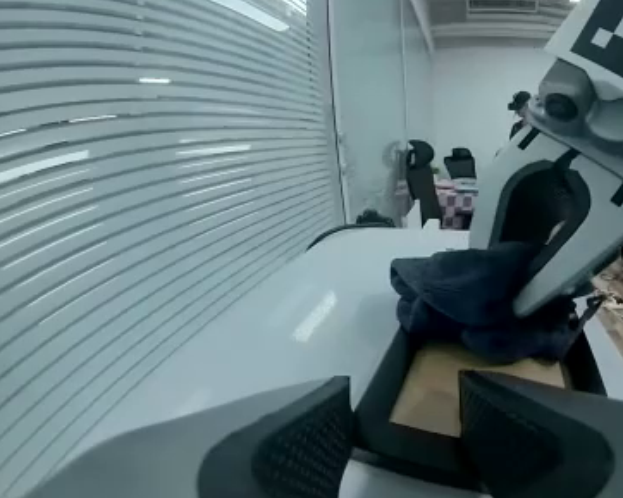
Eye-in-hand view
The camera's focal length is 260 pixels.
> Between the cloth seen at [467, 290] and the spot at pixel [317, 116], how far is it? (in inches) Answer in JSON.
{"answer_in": 28.1}
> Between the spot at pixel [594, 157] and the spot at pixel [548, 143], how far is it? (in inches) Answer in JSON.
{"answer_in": 1.1}
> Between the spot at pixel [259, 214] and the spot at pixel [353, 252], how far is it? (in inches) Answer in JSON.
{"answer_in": 11.6}
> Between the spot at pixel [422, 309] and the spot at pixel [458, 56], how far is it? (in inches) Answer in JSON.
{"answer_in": 169.3}
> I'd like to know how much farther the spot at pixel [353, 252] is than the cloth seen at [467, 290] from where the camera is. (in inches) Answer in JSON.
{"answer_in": 8.5}
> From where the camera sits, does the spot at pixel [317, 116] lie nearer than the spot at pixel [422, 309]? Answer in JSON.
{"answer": false}
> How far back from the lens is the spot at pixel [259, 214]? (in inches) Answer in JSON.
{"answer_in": 22.0}
